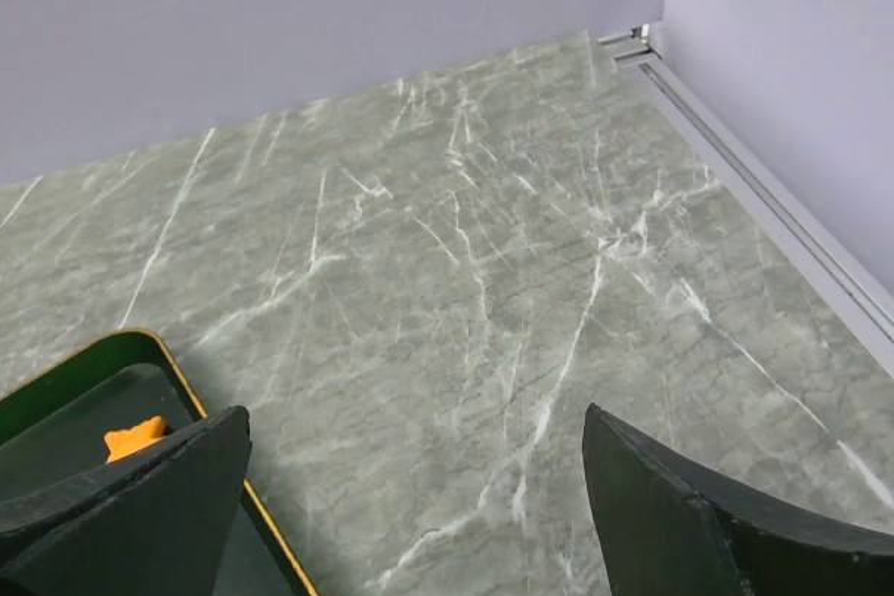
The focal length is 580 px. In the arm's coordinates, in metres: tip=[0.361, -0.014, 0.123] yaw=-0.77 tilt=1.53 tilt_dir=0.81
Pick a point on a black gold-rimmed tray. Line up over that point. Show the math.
Black gold-rimmed tray: at (39, 435)
Where the gripper would land: (469, 566)
Offset right in the image ≈ -0.232 m
Offset up in the image ≈ 0.077 m
Image right, in the arm's axes = (cos(yaw), sin(yaw)) = (cos(-0.77), sin(-0.77)) = (0.718, -0.696)
Image up, in the arm's axes = (-sin(yaw), cos(yaw)) = (0.696, 0.718)
Move = offset right · image right + offset up · image up = -0.232 · (0.718, -0.696) + 0.077 · (0.696, 0.718) = (-0.113, 0.217) m
Goal = tip + move = (0.361, -0.014) + (-0.113, 0.217) = (0.248, 0.203) m
Length of the move = √((-0.113)² + 0.217²) = 0.245 m
Lined up already (within 0.02 m)? 0.245 ≥ 0.02, so no
